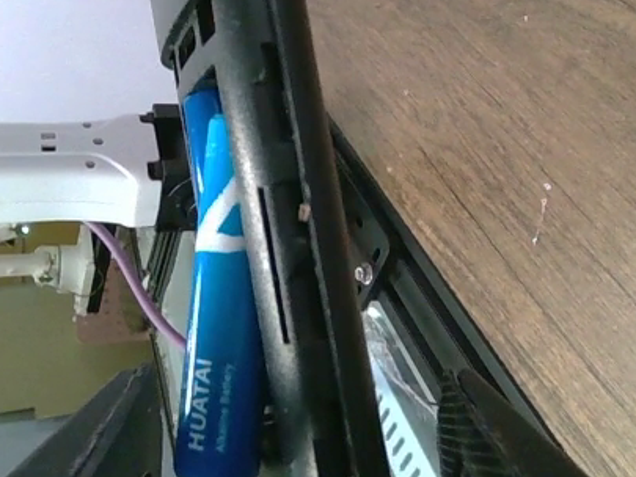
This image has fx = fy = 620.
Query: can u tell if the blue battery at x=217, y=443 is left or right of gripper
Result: Left.
